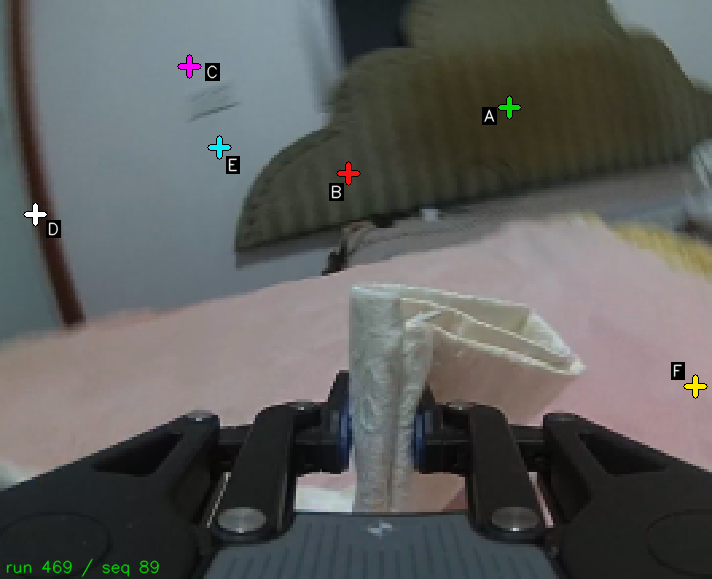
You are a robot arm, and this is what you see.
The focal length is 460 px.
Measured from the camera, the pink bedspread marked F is 0.26 m away.
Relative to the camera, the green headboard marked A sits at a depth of 1.37 m.
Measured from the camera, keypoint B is 1.44 m away.
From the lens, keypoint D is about 1.47 m away.
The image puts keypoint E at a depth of 1.47 m.
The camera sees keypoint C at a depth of 1.40 m.
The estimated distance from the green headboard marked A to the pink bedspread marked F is 1.32 m.
